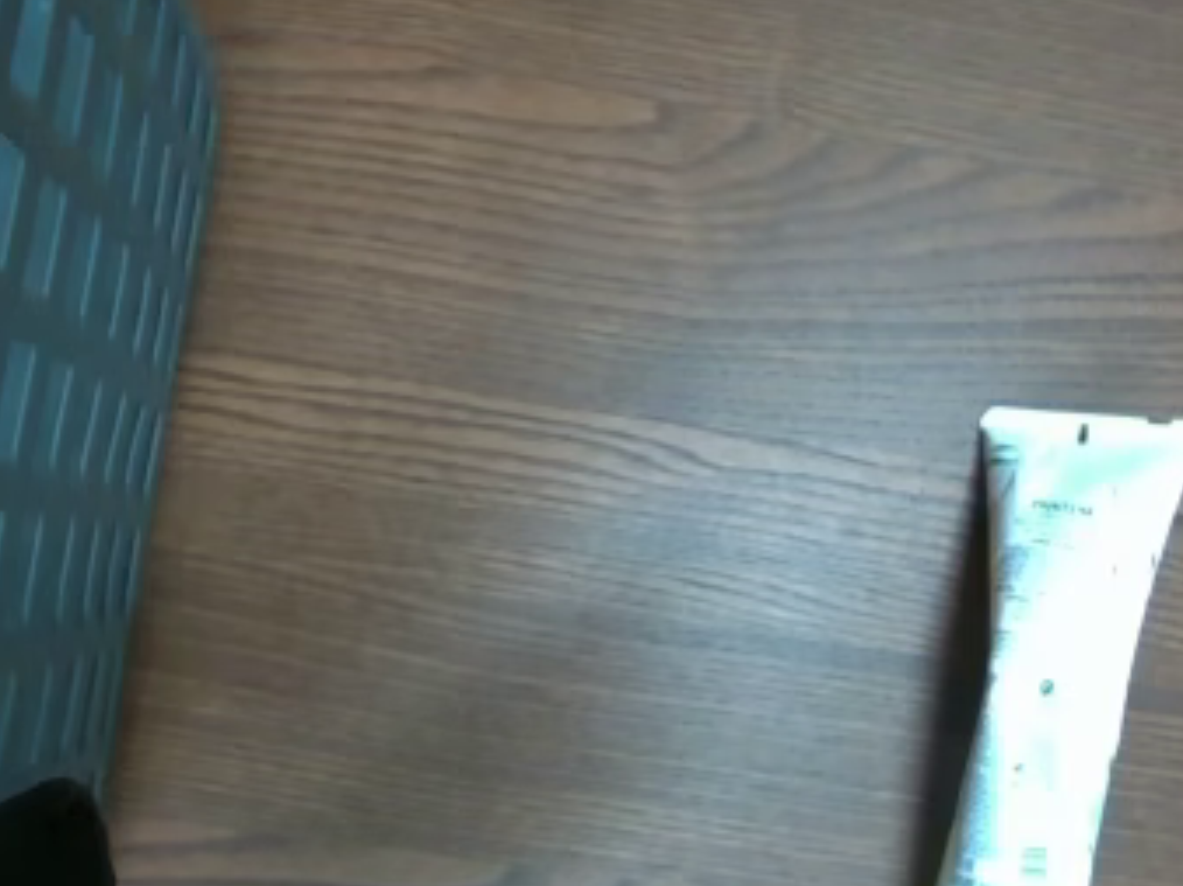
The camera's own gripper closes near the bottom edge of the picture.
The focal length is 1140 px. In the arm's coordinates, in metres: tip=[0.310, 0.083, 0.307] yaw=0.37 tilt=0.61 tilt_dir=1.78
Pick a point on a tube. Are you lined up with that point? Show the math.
Tube: at (1083, 471)
Going straight down, the gripper lands at: (583, 662)
Gap right in the picture ≈ 0.172 m
Gap up in the picture ≈ 0.070 m
Picture right, in the arm's axes = (cos(yaw), sin(yaw)) = (cos(0.37), sin(0.37)) = (0.932, 0.362)
Picture up, in the arm's axes = (-sin(yaw), cos(yaw)) = (-0.362, 0.932)
Move = gap right · picture right + gap up · picture up = 0.172 · (0.932, 0.362) + 0.070 · (-0.362, 0.932) = (0.135, 0.128) m
Goal = tip + move = (0.310, 0.083) + (0.135, 0.128) = (0.445, 0.211) m
Distance to move = √(0.135² + 0.128²) = 0.186 m
Lined up (within 0.02 m)? 0.186 ≥ 0.02, so no
